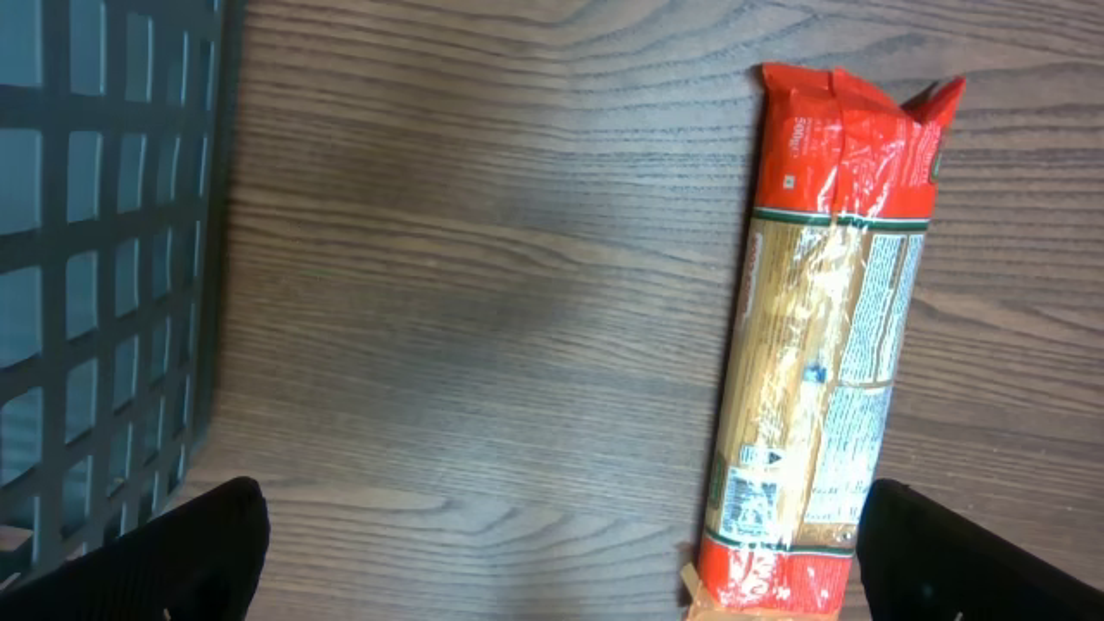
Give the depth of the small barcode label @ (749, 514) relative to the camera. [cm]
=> The small barcode label @ (749, 514) sits about 30 centimetres away.
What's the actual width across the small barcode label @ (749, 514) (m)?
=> About 0.03 metres.
